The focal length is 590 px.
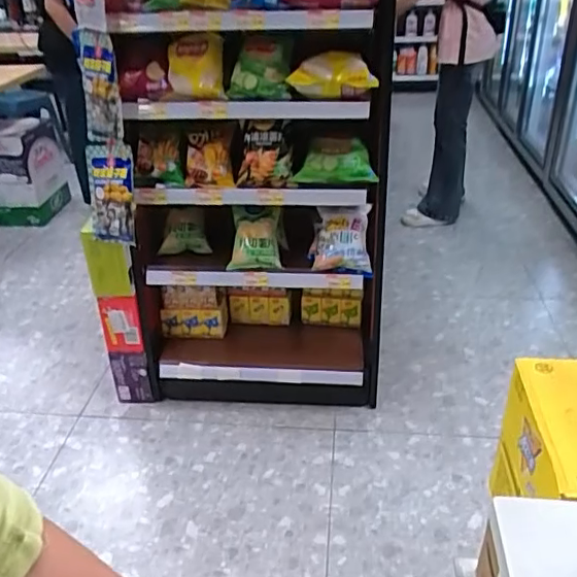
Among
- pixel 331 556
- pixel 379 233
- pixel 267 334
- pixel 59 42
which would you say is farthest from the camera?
pixel 59 42

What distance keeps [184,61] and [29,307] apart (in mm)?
1469

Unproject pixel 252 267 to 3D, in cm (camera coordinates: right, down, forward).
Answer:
(-10.2, -6.1, 171.0)

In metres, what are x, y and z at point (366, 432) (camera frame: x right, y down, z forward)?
(0.237, 0.437, 1.807)

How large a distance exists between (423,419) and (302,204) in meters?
0.795

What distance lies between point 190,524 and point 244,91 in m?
1.129

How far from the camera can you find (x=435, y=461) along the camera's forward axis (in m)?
1.704

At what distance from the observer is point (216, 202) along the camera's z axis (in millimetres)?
1626

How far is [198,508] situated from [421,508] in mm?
585

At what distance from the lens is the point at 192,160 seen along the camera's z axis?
1.623m

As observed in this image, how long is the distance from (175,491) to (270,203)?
0.826 meters

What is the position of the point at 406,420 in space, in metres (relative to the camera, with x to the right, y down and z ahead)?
(0.373, 0.419, 1.880)

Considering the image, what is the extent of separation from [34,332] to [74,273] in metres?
0.450

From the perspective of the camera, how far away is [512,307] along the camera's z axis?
254.4 cm

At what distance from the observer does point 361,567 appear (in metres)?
1.406

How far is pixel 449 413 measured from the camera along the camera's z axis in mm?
1898

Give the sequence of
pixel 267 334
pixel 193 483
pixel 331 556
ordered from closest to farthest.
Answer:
pixel 331 556
pixel 193 483
pixel 267 334

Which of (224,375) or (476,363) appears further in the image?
(476,363)

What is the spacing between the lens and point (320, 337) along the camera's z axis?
1981 mm

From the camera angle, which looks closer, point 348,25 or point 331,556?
point 331,556

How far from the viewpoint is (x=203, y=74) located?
1.457 meters

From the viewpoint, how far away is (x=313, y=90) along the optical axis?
5.015ft

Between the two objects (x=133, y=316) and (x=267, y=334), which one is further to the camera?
(x=267, y=334)
